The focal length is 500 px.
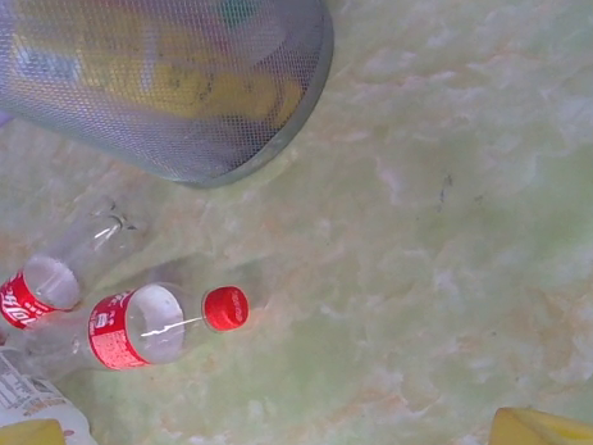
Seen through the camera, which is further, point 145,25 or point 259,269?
point 259,269

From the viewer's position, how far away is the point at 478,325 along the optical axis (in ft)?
0.94

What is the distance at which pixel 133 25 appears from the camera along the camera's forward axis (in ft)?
0.88

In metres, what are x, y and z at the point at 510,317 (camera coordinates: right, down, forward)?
(0.118, 0.053, 0.280)

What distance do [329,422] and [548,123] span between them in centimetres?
22.5

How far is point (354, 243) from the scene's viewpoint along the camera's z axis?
34.7 centimetres

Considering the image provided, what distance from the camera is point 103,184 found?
0.53m

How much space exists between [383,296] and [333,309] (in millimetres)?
36

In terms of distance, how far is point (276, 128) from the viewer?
38.5cm

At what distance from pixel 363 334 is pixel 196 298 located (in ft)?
0.50

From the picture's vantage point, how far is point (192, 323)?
0.39 m

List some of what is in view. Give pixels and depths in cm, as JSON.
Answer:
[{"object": "yellow bottle", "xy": [155, 68], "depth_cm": 29.3}]

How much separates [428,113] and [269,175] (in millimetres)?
131

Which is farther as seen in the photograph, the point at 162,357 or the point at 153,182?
the point at 153,182

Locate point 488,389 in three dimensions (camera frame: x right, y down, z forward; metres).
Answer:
(0.105, 0.091, 0.274)

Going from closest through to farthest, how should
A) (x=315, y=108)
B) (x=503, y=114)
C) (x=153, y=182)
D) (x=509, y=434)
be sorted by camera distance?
1. (x=509, y=434)
2. (x=503, y=114)
3. (x=315, y=108)
4. (x=153, y=182)

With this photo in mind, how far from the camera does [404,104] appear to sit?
36.0 cm

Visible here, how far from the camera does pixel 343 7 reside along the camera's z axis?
1.376 ft
